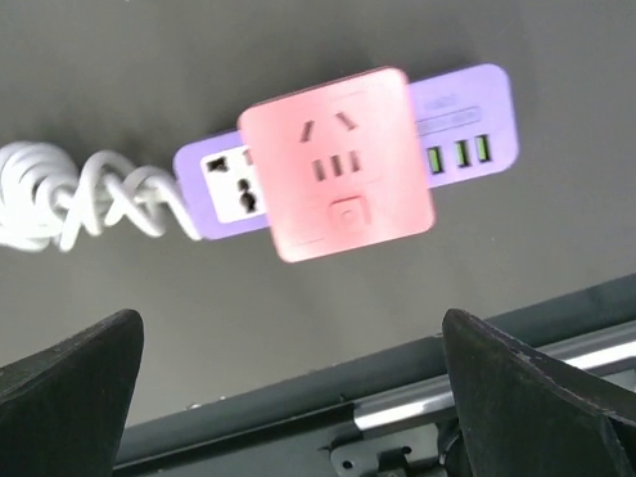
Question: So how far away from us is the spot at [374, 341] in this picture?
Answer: 30.8 cm

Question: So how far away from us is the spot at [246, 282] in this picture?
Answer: 30.6 cm

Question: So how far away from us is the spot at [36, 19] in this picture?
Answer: 27.0 cm

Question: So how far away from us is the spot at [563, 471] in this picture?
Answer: 8.2 cm

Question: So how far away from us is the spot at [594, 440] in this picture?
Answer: 7.3 cm

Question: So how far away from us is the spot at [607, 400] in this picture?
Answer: 8.2 cm

